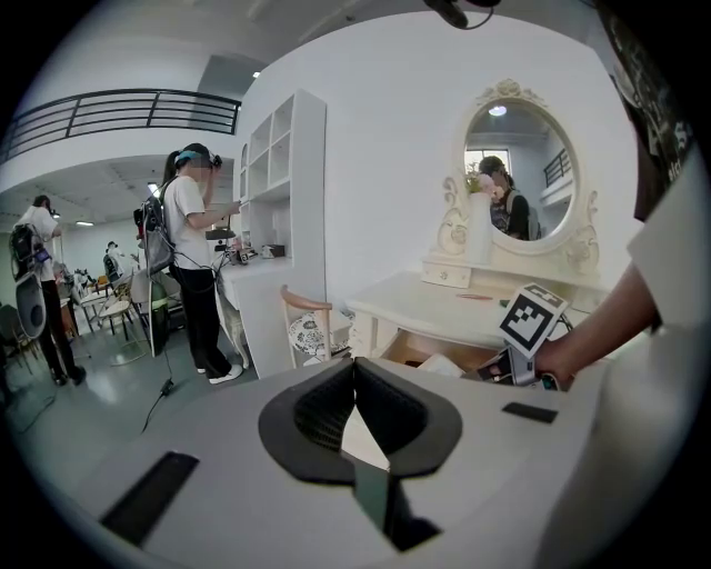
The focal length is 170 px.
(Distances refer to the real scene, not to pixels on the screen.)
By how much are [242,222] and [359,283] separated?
128.9 centimetres

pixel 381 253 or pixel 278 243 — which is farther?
pixel 278 243

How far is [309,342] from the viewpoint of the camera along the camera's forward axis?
2.527ft

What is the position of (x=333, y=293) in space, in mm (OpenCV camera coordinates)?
(-138, 97, 1147)

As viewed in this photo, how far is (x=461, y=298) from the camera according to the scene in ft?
1.44

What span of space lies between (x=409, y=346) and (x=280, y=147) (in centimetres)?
131.6

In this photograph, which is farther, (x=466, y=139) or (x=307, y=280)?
(x=307, y=280)

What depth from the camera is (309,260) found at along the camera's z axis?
1.03 meters

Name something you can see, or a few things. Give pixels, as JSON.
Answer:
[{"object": "oval mirror", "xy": [521, 169]}, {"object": "person", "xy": [191, 262]}]

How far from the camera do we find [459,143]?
0.48 m

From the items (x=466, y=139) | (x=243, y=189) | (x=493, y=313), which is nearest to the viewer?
(x=493, y=313)

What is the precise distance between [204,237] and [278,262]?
1.549ft

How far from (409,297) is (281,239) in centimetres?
131.0

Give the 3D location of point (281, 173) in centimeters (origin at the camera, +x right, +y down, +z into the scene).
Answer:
(-47.8, -70.4, 95.3)

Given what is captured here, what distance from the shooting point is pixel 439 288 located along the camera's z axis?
0.53 m

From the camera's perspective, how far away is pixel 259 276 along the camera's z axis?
0.78 m

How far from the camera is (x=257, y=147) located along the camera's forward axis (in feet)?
3.57

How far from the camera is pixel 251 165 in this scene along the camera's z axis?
1.10 m
